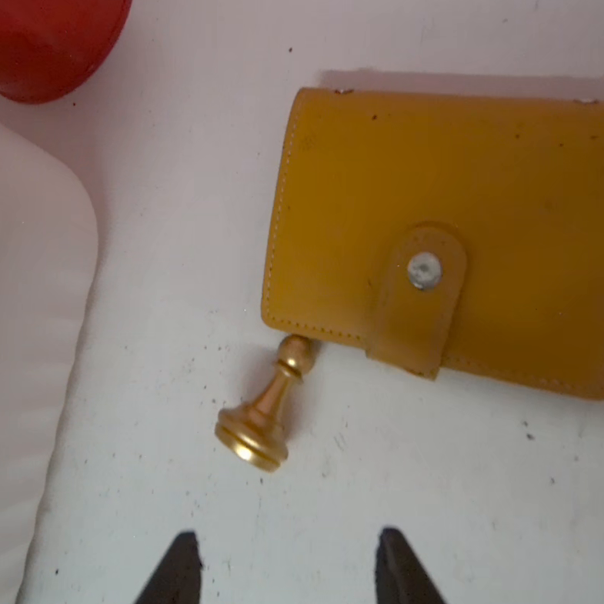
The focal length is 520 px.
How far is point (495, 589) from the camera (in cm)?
15.0
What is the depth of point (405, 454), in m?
0.164
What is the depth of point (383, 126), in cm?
16.6
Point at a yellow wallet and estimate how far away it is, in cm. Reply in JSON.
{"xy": [458, 241], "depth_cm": 15.0}
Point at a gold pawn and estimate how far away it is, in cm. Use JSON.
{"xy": [267, 412], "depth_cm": 16.5}
